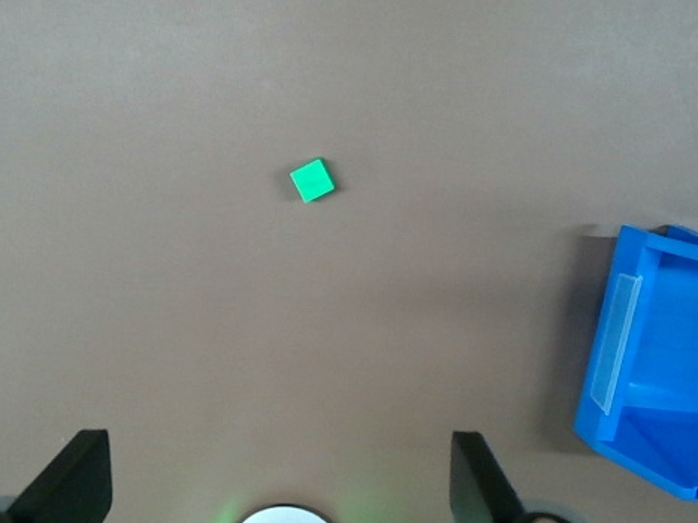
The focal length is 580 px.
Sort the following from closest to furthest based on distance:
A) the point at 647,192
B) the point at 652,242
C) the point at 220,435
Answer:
the point at 652,242
the point at 647,192
the point at 220,435

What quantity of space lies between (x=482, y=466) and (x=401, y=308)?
0.519 metres

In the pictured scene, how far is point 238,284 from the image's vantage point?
2.124 feet

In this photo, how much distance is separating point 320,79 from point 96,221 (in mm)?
294

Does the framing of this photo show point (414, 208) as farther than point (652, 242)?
Yes

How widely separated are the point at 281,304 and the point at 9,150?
1.132ft

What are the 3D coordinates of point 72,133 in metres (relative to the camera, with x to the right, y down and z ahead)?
(-0.300, -0.139, 0.609)

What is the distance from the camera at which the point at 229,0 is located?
22.62 inches

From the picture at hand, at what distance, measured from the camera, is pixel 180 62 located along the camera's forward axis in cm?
59.0

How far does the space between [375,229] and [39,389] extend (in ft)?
1.472

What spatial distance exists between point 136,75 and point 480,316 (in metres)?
0.452

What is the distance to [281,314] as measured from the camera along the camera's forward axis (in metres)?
0.655

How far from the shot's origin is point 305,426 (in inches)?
27.03

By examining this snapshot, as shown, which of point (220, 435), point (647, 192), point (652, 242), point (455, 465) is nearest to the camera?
point (455, 465)

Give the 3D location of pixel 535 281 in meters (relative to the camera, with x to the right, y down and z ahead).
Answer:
(0.202, 0.022, 0.639)

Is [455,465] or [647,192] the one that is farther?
[647,192]

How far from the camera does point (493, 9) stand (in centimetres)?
57.5

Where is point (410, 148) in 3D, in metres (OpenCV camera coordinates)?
(0.064, -0.118, 0.609)

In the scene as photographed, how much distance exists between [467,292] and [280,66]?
313mm

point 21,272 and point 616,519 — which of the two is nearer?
point 21,272

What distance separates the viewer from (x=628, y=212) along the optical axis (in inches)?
24.39

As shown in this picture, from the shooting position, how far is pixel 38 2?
1.887ft

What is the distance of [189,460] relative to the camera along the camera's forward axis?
0.701 m
